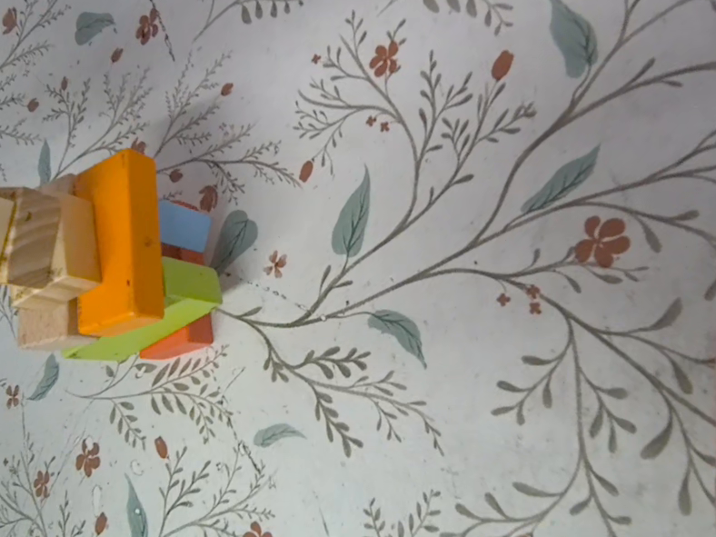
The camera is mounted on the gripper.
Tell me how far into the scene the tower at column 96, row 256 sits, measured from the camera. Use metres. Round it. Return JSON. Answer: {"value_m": 0.21}
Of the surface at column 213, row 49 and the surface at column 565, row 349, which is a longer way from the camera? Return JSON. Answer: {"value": "surface at column 213, row 49"}
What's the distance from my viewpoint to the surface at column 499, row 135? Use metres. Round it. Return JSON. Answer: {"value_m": 0.21}
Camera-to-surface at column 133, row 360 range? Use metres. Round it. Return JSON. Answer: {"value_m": 0.28}
